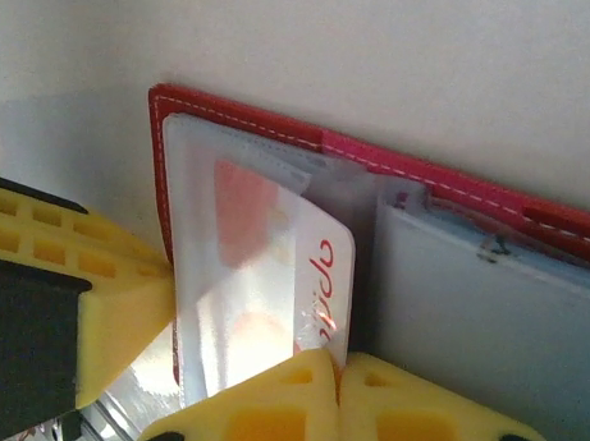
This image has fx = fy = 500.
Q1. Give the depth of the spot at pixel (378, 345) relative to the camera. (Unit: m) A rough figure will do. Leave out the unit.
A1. 0.10

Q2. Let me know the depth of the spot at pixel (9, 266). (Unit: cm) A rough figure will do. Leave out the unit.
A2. 12

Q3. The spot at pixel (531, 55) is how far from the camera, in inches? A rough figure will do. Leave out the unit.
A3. 3

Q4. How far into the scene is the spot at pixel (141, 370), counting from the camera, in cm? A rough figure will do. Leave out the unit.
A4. 21

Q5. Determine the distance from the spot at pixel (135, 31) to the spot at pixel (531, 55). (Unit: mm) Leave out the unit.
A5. 106

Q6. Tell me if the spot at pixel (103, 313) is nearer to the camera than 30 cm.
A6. yes

